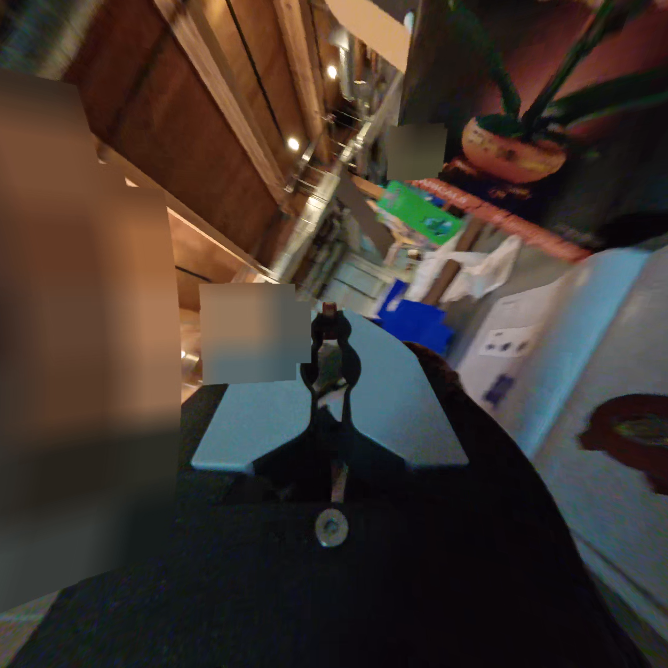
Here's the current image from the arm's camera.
Q: Estimate the distance from the camera to pixel (x=649, y=62). Answer in centimetres.
A: 11.2 cm
Q: Is pixel (x=486, y=87) less than 9 cm out from the lens?
A: No
Q: Could you estimate how far pixel (x=108, y=79) is from the camera (centimetres)?
A: 209.1 cm
Q: How far is pixel (x=151, y=9) from where the picture was taken (centimetres)?
A: 212.4 cm
Q: camera to pixel (x=196, y=181) distance pls
Answer in centimetres.
A: 325.4 cm
Q: Does pixel (x=596, y=518) or pixel (x=595, y=159) sit farther from the camera?
A: Pixel (x=595, y=159)
